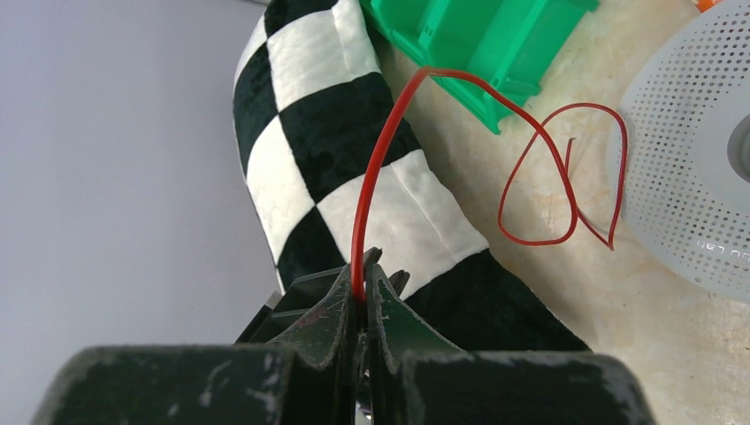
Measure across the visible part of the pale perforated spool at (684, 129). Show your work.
Real span: about 17.1 cm
Opposite edges: (684, 28), (684, 277)
Apparent span = 277 - 28 = 249 px
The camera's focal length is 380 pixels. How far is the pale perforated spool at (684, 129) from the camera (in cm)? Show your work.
Depth = focal length * real span / apparent span = 380 * 17.1 / 249 = 26.1 cm
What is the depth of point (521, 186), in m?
0.437
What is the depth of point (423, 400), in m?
0.031
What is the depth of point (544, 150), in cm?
41.2
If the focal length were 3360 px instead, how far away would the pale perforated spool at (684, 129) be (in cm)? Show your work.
Depth = focal length * real span / apparent span = 3360 * 17.1 / 249 = 230.7 cm
